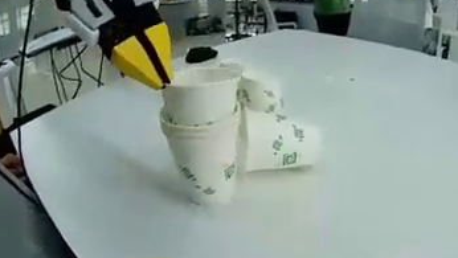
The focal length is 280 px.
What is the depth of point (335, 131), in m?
0.400
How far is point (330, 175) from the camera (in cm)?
31.1
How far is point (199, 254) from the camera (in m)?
0.210
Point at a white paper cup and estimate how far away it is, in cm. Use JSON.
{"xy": [200, 97], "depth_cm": 21.2}
